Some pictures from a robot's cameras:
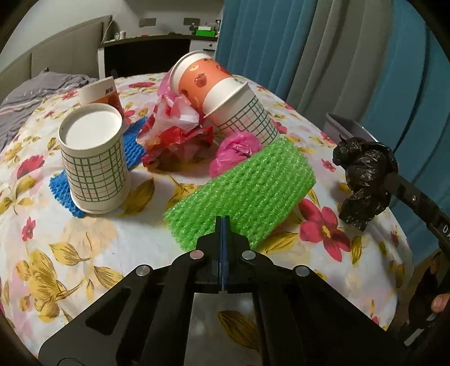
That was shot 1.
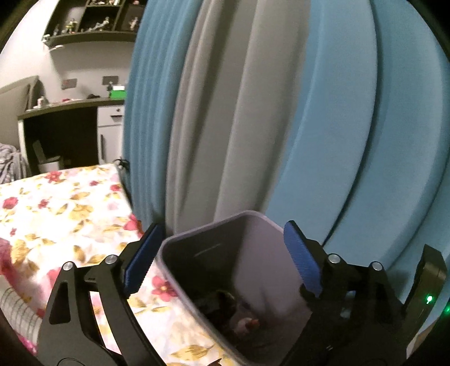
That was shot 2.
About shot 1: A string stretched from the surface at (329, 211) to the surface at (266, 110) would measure 10.4 inches.
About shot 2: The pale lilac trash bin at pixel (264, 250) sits 13.0 inches from the camera.
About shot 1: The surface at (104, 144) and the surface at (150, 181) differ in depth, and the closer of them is the surface at (104, 144).
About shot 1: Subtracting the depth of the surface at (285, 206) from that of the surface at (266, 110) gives 9.0 inches.
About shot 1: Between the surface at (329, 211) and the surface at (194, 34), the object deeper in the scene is the surface at (194, 34).
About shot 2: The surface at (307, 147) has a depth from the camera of 9.7 inches.
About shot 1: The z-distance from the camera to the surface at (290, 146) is 5.1 inches.
